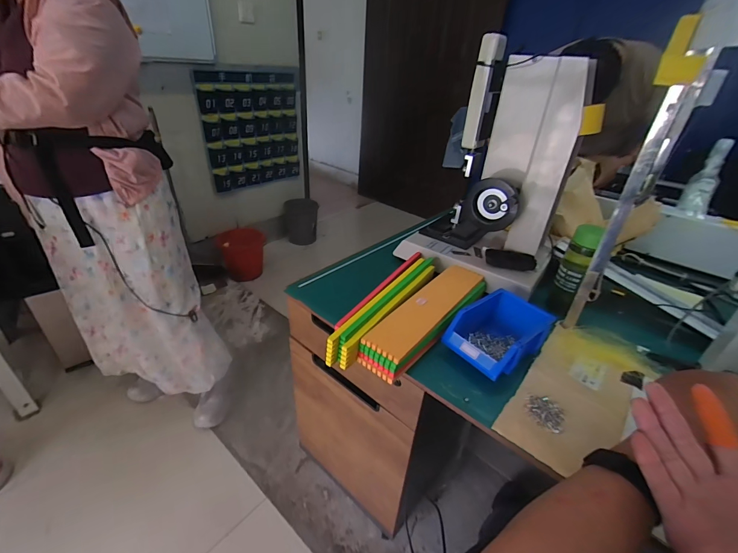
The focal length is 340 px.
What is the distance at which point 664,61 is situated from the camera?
19.42 inches

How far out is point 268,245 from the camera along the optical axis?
2624mm

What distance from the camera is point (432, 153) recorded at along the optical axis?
8.455 ft

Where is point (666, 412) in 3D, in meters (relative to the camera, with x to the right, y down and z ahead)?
(0.272, 0.125, 0.315)

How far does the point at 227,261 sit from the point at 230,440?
1223 mm

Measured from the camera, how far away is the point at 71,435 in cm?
133.6

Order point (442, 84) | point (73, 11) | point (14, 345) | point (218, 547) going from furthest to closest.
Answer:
point (442, 84) > point (14, 345) > point (218, 547) > point (73, 11)

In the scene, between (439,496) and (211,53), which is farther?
(211,53)

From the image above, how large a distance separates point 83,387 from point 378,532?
138.4 cm

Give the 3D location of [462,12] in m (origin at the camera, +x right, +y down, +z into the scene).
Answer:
(0.530, -1.491, 1.950)

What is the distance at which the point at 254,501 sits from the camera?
1145mm

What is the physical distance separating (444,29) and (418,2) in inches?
10.78

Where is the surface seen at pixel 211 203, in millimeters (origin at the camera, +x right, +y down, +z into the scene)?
(-991, -456, 2167)

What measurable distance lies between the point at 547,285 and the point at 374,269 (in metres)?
0.441

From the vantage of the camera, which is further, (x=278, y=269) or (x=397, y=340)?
(x=278, y=269)

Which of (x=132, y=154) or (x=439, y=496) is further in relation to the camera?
(x=439, y=496)

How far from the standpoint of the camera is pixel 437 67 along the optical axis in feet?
7.364

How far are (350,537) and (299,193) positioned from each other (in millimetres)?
2175

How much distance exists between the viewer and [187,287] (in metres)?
1.211

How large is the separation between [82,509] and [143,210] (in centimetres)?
100.3

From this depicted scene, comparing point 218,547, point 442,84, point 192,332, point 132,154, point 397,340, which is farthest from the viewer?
point 442,84

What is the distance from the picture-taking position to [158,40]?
63.97 inches

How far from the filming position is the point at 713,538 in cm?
26.6
